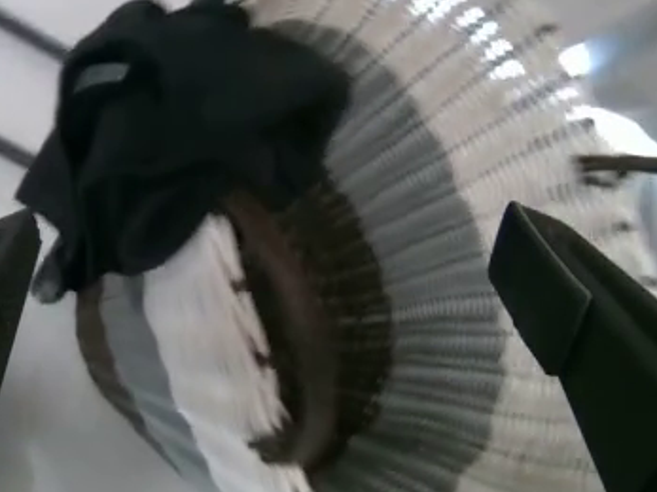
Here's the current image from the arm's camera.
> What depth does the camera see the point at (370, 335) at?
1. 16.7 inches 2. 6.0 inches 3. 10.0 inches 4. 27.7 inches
4
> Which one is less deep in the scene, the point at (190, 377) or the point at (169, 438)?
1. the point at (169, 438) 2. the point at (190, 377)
2
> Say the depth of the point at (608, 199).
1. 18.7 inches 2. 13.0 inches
1
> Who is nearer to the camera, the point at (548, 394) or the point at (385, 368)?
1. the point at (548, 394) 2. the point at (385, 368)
1
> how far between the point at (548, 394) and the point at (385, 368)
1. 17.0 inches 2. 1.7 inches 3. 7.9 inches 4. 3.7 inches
3
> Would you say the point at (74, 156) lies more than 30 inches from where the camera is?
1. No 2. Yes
1
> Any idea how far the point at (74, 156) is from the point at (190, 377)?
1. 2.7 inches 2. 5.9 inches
2
